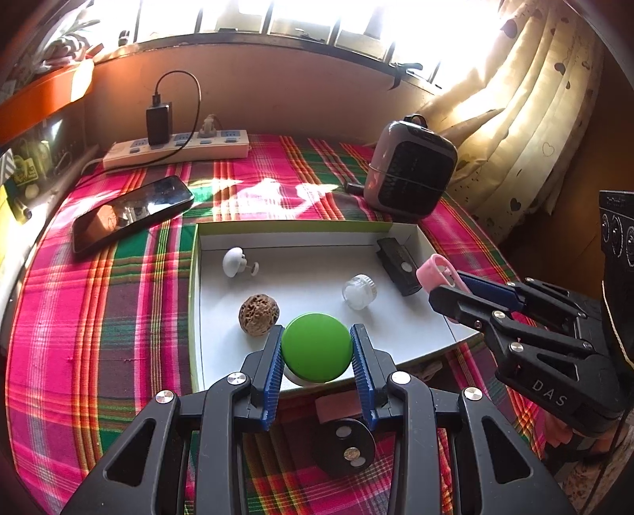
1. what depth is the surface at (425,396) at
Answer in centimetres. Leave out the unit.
6.6
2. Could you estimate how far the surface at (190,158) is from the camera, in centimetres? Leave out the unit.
31.6
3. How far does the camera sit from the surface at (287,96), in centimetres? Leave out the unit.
41.6
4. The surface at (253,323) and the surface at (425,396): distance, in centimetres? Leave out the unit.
12.3
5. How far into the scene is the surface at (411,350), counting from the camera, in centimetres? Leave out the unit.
20.2
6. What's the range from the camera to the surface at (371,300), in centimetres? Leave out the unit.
20.7
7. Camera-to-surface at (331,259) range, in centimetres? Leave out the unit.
24.8
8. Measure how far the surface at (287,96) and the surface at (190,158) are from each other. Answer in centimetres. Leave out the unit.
25.2
